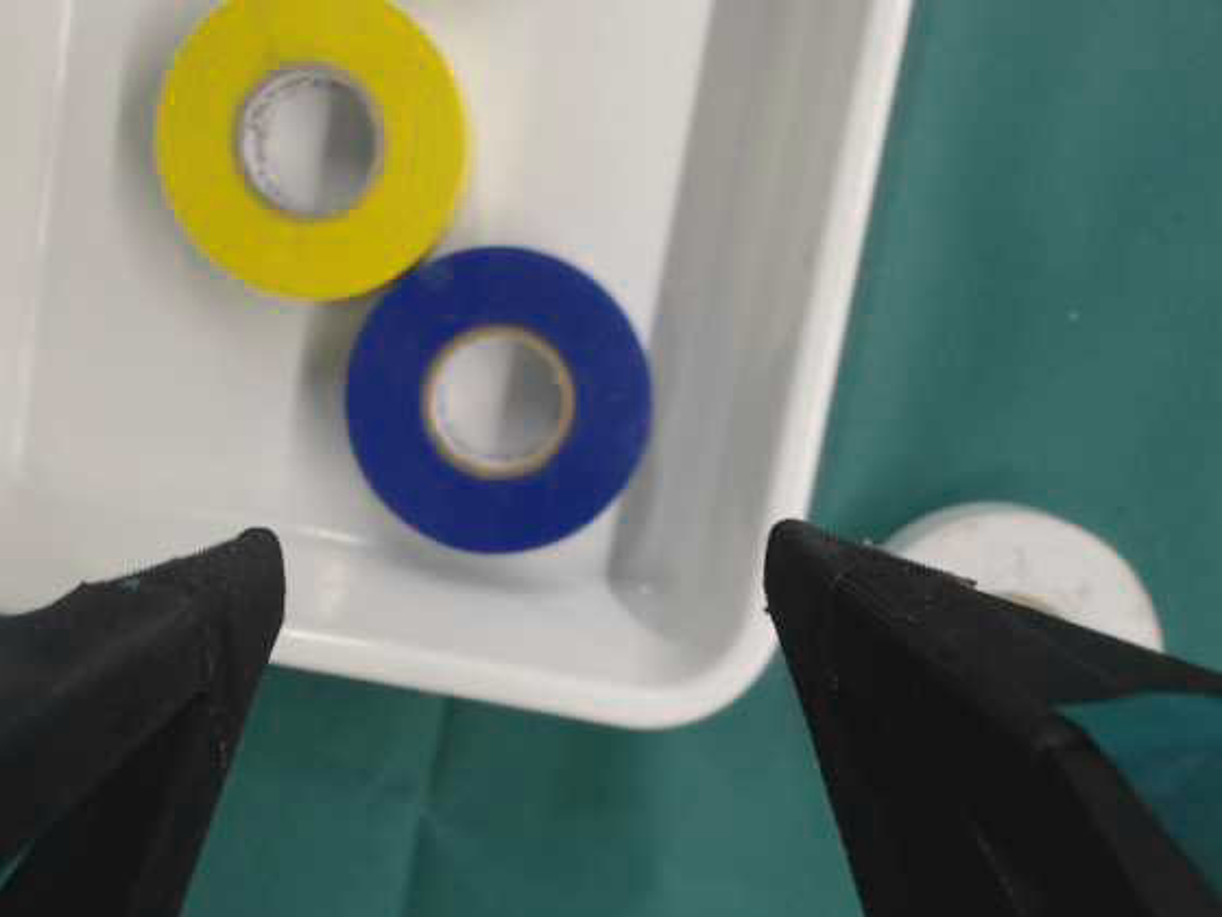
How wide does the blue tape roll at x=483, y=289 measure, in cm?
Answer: 7.2 centimetres
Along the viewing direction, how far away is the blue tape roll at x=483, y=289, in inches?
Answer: 12.9 inches
